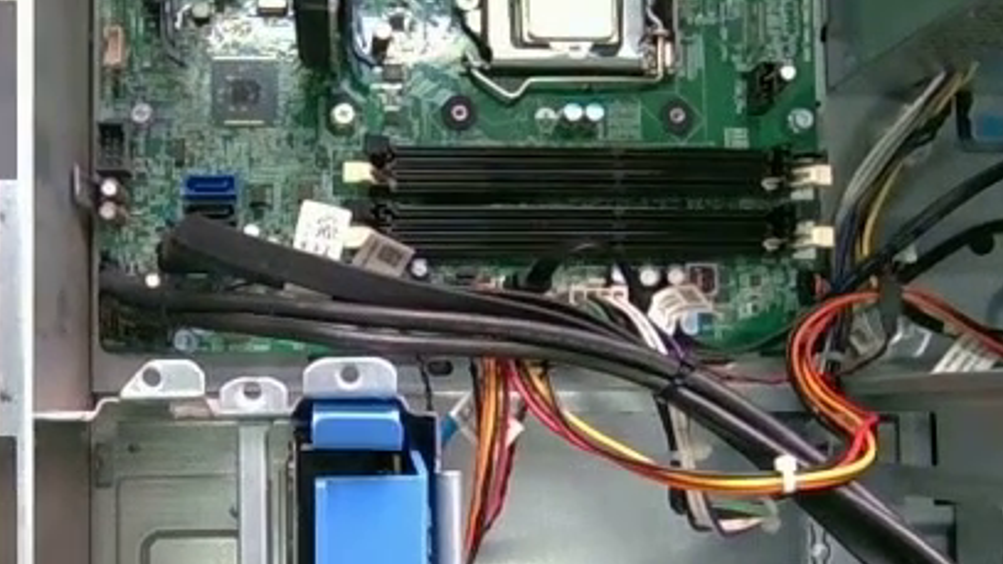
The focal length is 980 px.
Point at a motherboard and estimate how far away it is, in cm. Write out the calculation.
Pixel: (434, 28)
Endpoints: (99, 64), (814, 64)
Apparent span = 814 − 99 = 715 px
True span ≈ 24.2 cm
Distance = focal length × true span / apparent span = 980 × 24.2 / 715 = 33.2 cm
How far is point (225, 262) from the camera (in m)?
0.255
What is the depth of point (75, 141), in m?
0.300
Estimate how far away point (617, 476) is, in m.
0.341
